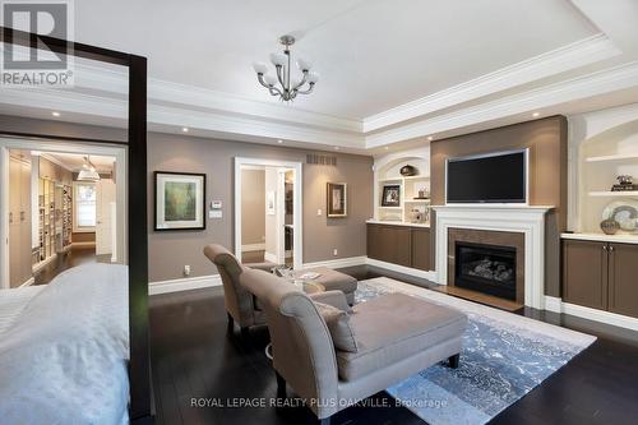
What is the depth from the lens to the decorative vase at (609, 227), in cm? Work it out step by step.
Edge pixels: (599, 226), (619, 226)
Real size across the view ≈ 24.6 cm
Apparent size = 619 − 599 = 20 px
Focal length ≈ 320 px
Distance = focal length × real size / apparent size = 320 × 24.6 / 20 = 393.6 cm
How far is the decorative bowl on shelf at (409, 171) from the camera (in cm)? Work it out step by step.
Edge pixels: (399, 170), (418, 170)
Real size across the view ≈ 38.3 cm
Apparent size = 418 − 399 = 19 px
Distance = focal length × real size / apparent size = 320 × 38.3 / 19 = 645.1 cm
